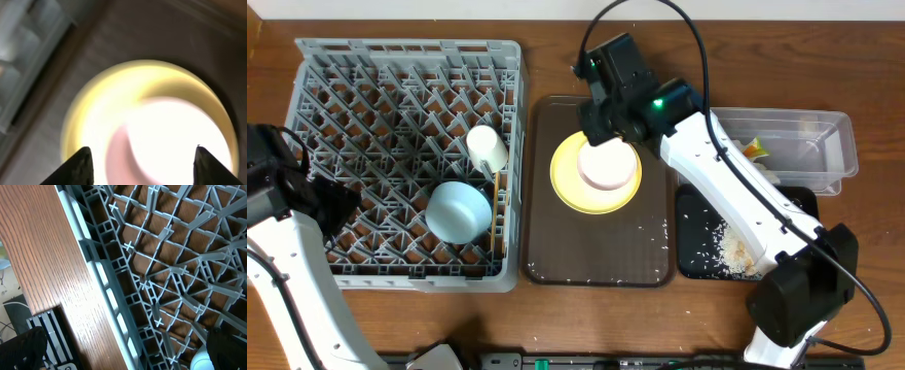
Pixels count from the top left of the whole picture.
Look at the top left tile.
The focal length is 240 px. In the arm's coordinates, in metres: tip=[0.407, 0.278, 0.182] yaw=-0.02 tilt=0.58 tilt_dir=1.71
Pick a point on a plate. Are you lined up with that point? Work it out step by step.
Plate: at (83, 125)
Spot straight below the gripper: (156, 132)
Gap right in the picture ≈ -0.084 m
Gap up in the picture ≈ 0.007 m
Picture right, in the arm's axes = (cos(yaw), sin(yaw)) = (cos(-0.02), sin(-0.02)) = (1.000, -0.020)
Picture up, in the arm's axes = (-sin(yaw), cos(yaw)) = (0.020, 1.000)
Move = gap right * picture right + gap up * picture up = -0.084 * (1.000, -0.020) + 0.007 * (0.020, 1.000) = (-0.084, 0.009) m
New position = tip + move = (0.407, 0.278) + (-0.084, 0.009) = (0.323, 0.287) m
Distance to move = sqrt((-0.084)^2 + 0.009^2) = 0.084 m
Lined up (within 0.02 m)? 0.084 >= 0.02, so no
